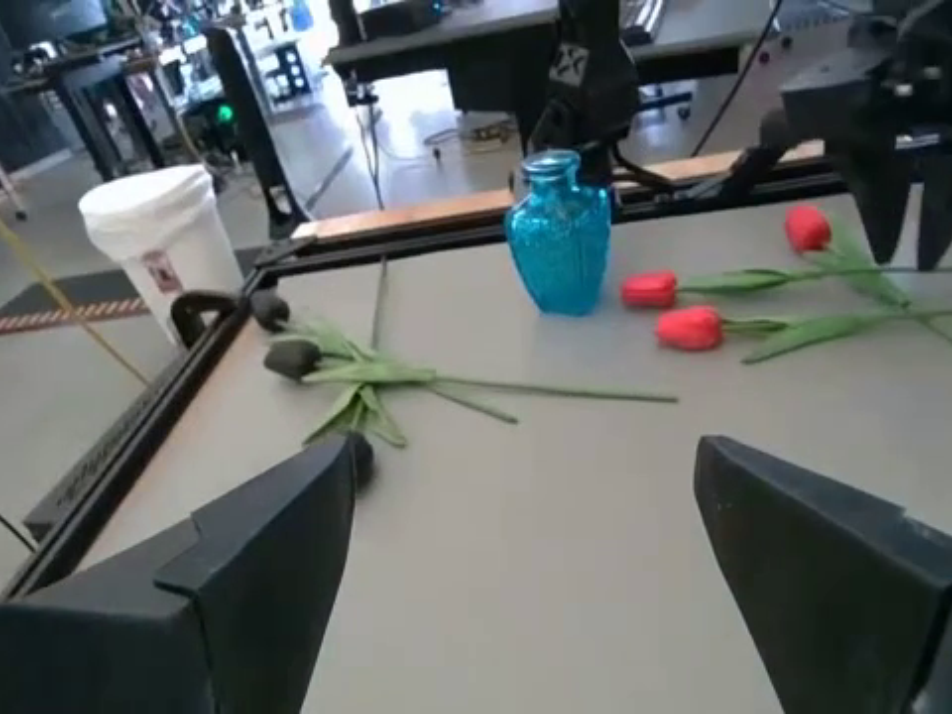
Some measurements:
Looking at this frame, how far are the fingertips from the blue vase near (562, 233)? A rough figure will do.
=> around 16 inches
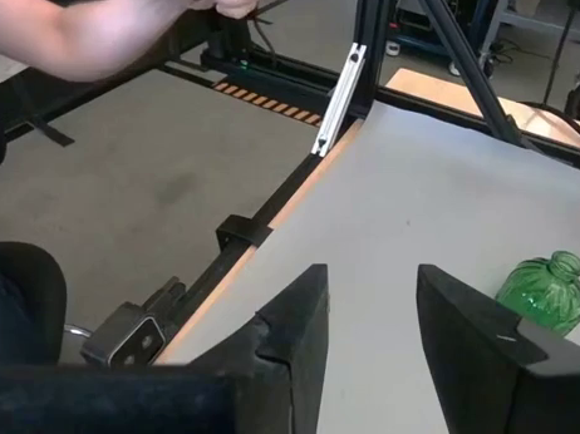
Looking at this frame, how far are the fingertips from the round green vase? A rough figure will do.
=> around 11 inches
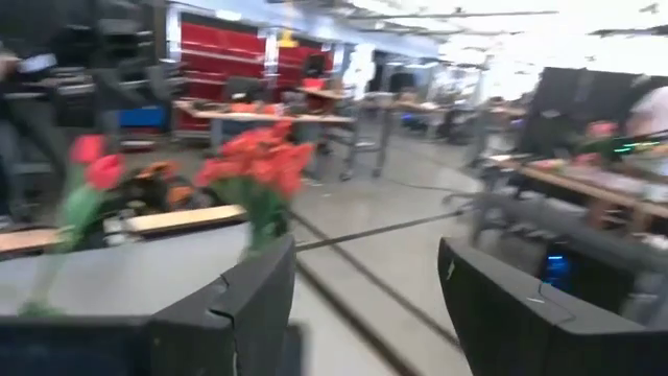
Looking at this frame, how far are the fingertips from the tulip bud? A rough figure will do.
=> around 16 inches
